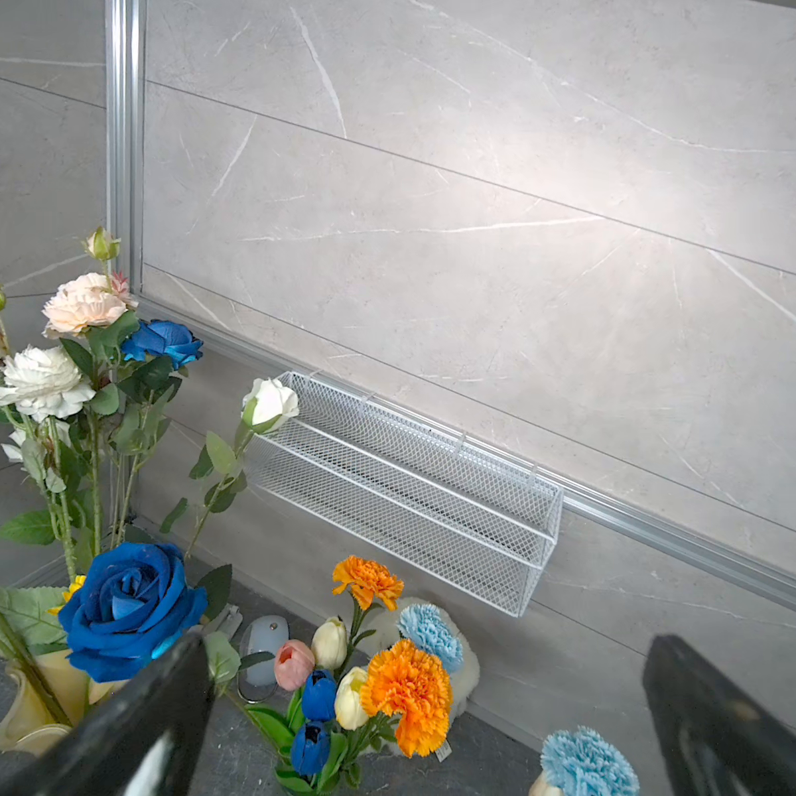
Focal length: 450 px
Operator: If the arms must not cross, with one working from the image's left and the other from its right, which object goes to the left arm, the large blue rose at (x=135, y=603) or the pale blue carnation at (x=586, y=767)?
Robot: The large blue rose.
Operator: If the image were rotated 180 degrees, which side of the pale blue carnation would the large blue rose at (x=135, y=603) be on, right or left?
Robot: Right.
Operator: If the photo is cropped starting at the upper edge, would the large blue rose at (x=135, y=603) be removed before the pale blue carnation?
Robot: Yes.
